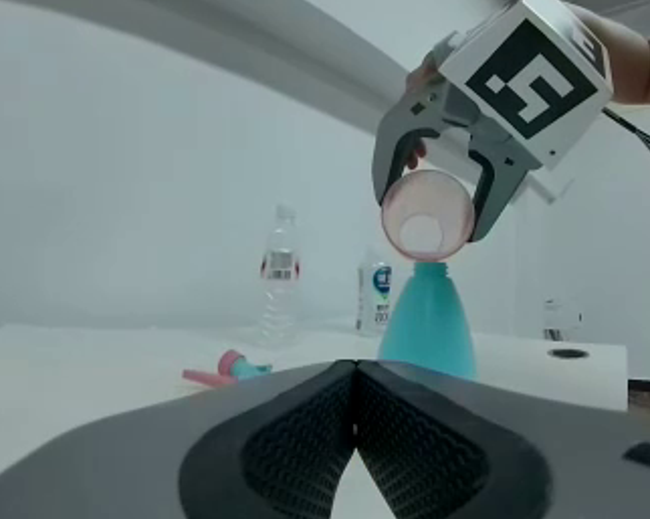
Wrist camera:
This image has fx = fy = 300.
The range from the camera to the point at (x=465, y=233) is 0.23m.
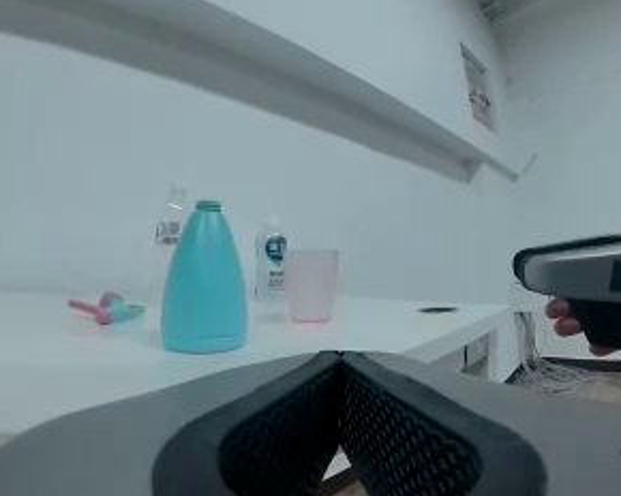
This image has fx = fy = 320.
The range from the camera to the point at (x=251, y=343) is 0.32m.
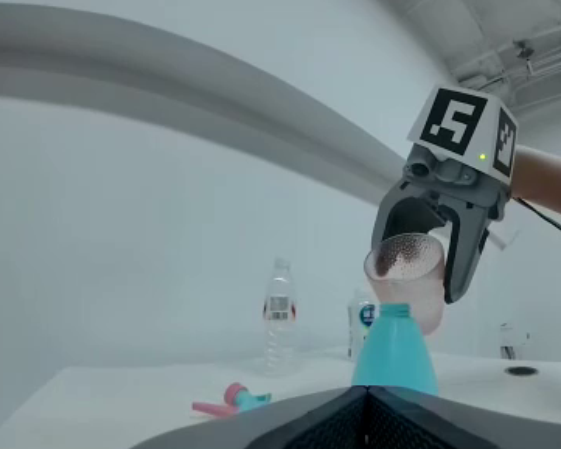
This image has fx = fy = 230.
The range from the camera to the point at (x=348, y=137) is 0.82m.
